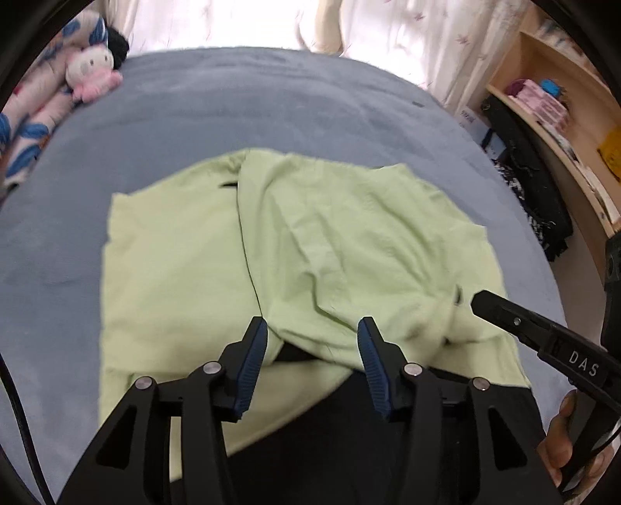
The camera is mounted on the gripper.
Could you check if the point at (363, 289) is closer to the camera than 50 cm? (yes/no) Yes
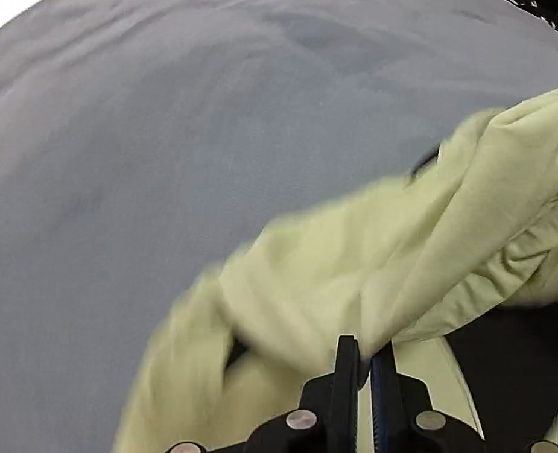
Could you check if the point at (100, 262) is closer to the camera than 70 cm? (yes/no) Yes
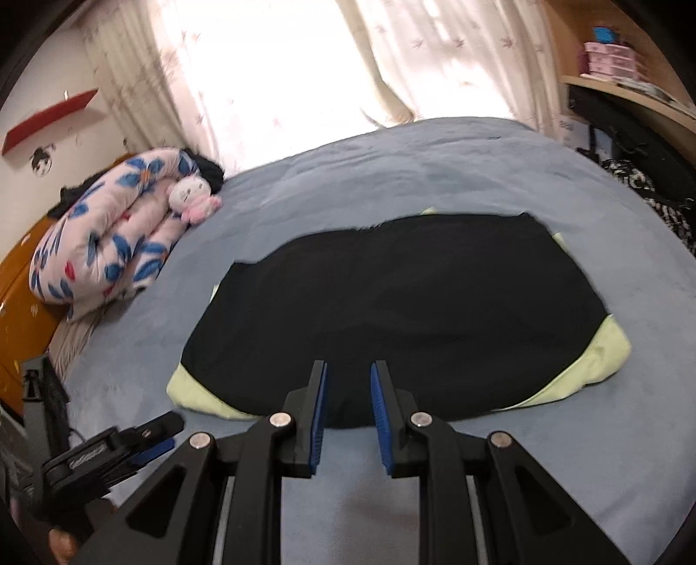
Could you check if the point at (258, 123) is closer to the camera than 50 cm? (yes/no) No
